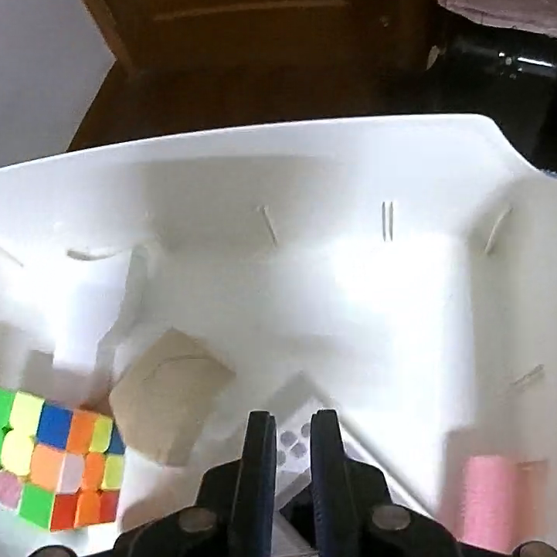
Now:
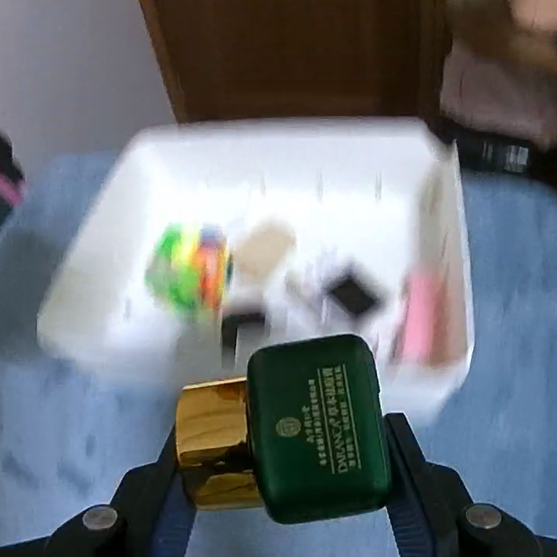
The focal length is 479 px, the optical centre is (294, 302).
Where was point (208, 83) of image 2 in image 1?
[139, 2]
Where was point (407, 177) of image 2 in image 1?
[450, 200]
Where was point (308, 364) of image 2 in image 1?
moved
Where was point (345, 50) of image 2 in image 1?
out of view
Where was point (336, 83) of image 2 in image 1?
out of view
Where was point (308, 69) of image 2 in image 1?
out of view
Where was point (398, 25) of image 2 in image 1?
out of view
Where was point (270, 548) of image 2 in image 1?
out of view
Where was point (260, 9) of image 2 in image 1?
out of view
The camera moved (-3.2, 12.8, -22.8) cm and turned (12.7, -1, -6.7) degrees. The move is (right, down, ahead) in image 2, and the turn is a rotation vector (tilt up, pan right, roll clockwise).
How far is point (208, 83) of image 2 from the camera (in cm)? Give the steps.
In image 1: (139, 2)
Lens distortion: too large to triangulate
Estimated depth ≈ 144.5 cm
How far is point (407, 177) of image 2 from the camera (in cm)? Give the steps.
In image 1: (450, 200)
Lens distortion: too large to triangulate
Estimated depth ≈ 43.4 cm
